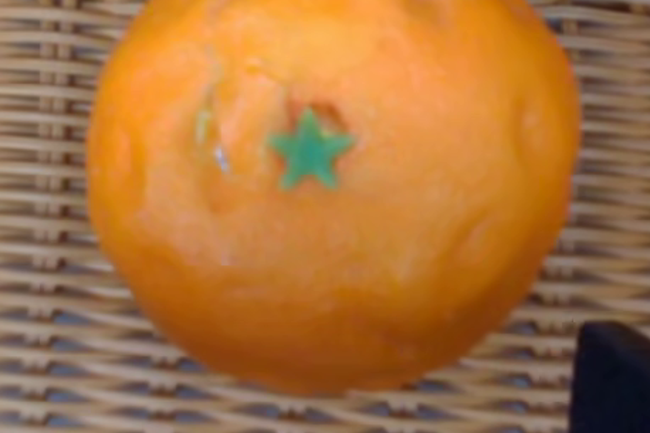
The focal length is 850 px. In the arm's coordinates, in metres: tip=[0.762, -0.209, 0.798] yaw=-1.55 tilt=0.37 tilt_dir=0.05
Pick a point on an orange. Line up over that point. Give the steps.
Orange: at (335, 144)
Going straight down, the gripper lands at: (254, 372)
Error right in the picture ≈ 0.011 m
Error up in the picture ≈ 0.033 m
Picture right, in the arm's axes = (cos(yaw), sin(yaw)) = (cos(-1.55), sin(-1.55)) = (0.021, -1.000)
Picture up, in the arm's axes = (-sin(yaw), cos(yaw)) = (1.000, 0.021)
Move = error right × picture right + error up × picture up = 0.011 × (0.021, -1.000) + 0.033 × (1.000, 0.021) = (0.033, -0.010) m
Target = tip + move = (0.762, -0.209) + (0.033, -0.010) = (0.795, -0.219) m
Distance to move = √(0.033² + (-0.010)²) = 0.034 m
Lined up before moving (within 0.02 m)? 0.034 ≥ 0.02, so no
